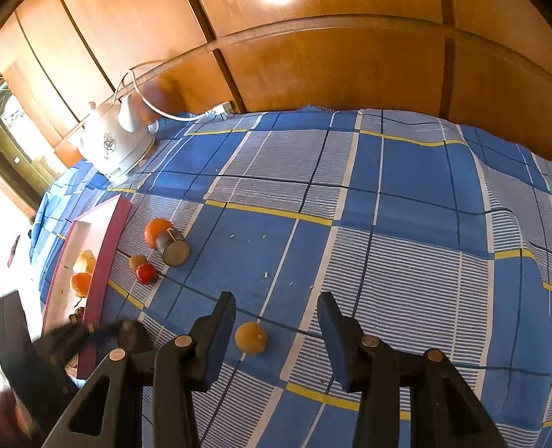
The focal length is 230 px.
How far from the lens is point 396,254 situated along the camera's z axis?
18.3cm

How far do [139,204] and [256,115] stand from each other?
0.26m

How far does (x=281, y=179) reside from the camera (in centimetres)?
27.2

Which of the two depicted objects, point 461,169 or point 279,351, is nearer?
point 279,351

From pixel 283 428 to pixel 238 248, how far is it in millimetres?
176

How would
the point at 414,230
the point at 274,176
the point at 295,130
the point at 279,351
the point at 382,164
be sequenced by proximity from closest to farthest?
the point at 279,351 → the point at 414,230 → the point at 382,164 → the point at 274,176 → the point at 295,130

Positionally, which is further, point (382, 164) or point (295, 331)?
point (382, 164)

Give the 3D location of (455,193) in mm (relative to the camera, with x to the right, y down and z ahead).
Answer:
(198, -37, 194)

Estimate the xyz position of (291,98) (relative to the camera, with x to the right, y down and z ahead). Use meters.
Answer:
(0.028, -0.228, 0.370)

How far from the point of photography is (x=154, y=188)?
0.34 metres

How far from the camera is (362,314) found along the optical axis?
6.46 inches

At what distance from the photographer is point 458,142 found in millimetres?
215

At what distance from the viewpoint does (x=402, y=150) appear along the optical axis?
24.8cm

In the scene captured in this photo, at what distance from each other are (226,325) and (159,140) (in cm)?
51.1

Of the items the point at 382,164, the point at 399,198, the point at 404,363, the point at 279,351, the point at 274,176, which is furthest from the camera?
the point at 274,176

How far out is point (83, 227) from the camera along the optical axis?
0.36 metres

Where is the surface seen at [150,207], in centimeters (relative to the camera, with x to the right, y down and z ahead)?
(-19.2, -2.7, 31.4)

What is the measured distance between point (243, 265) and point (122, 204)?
0.25m

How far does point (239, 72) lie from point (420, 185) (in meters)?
0.36

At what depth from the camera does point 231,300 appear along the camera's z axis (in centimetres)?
10.6

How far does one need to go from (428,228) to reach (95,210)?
0.51 m

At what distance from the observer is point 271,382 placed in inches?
5.86

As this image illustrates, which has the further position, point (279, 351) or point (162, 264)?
point (162, 264)
